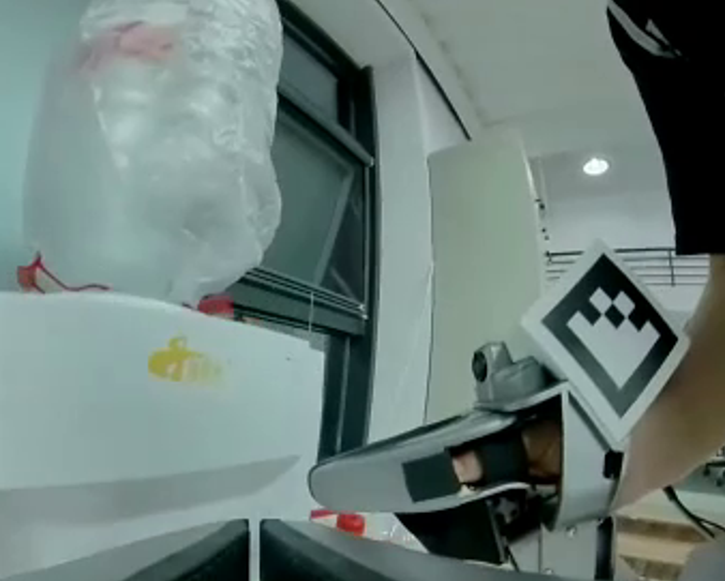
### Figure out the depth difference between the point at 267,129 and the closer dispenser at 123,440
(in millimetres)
220

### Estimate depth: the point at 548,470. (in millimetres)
143

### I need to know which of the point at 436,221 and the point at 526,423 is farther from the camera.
point at 436,221

